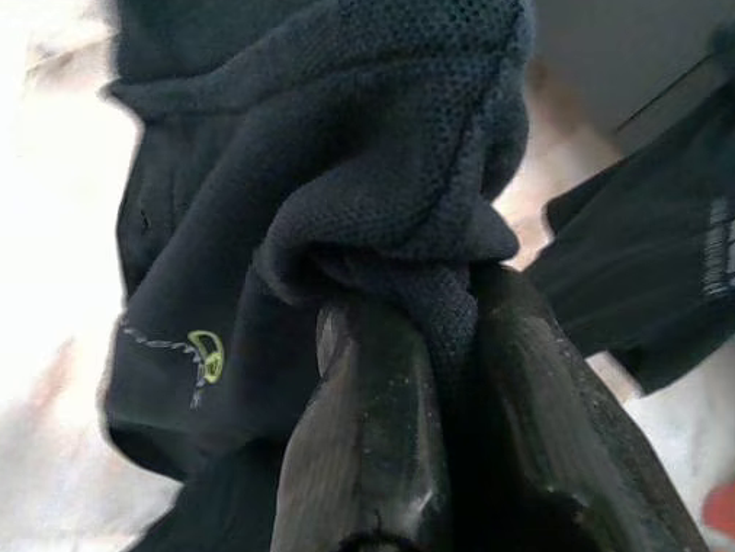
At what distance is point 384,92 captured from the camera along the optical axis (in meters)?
0.073

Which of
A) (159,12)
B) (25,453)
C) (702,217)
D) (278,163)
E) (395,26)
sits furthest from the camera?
(25,453)

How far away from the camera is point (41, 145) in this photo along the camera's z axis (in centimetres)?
86.2

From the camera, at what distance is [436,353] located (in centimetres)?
6.8

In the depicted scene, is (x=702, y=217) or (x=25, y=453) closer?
(x=702, y=217)

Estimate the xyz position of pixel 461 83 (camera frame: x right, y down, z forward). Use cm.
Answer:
(1.1, -2.2, 6.8)

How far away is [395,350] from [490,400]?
0.011 metres

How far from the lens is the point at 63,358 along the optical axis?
2.531 feet

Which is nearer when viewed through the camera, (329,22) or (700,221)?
(329,22)

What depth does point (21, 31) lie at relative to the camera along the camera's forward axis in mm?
915

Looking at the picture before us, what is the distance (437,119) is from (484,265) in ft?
0.064

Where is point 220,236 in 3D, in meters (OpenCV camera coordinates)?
(-0.029, -0.008, 0.116)

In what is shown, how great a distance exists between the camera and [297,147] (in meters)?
0.088

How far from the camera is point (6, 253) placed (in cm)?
79.1

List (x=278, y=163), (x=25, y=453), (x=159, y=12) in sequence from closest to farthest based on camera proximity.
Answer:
(x=278, y=163), (x=159, y=12), (x=25, y=453)

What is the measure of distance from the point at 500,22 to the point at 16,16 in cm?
110.6

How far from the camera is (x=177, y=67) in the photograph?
136mm

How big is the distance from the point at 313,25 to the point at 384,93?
0.051 ft

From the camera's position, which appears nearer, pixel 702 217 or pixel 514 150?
pixel 514 150

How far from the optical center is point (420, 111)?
7.0 cm

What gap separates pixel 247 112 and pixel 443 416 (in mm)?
64

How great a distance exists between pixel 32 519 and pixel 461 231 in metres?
0.808

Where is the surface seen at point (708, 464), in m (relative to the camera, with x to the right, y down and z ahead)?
(0.638, 0.353, 1.129)
